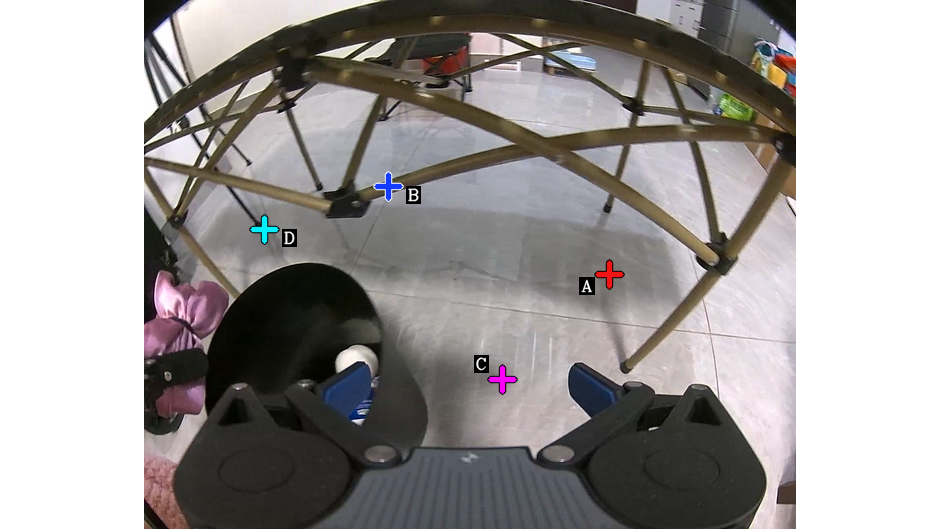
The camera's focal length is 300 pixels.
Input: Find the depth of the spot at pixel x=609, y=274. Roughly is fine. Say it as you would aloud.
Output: sixty-one centimetres
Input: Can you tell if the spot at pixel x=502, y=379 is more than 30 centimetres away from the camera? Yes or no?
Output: yes
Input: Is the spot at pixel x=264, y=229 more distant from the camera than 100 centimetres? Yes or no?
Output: no
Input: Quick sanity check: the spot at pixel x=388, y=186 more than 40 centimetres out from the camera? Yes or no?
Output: no
